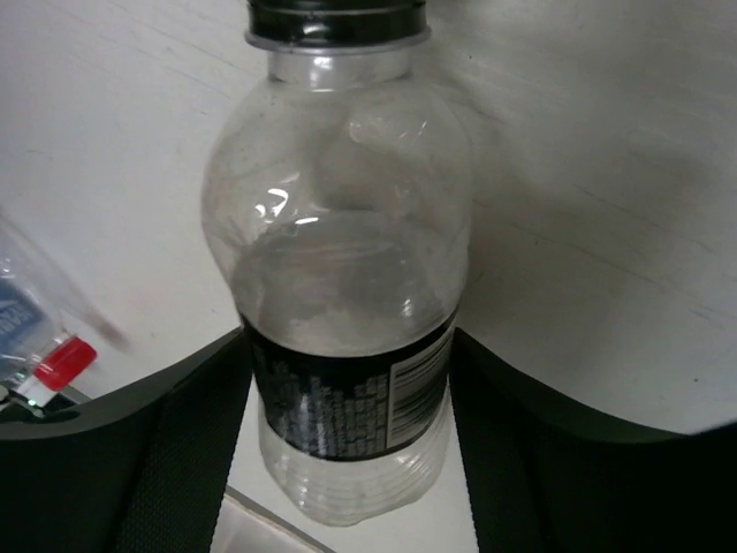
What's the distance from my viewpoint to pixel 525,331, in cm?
Around 14 centimeters.
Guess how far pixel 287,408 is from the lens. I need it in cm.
11 centimeters.
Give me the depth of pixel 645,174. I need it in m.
About 0.10 meters from the camera.
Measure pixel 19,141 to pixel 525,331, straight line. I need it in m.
Somewhere around 0.22 meters.
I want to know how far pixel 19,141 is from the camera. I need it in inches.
That's 8 inches.
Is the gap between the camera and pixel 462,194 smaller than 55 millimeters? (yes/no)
No
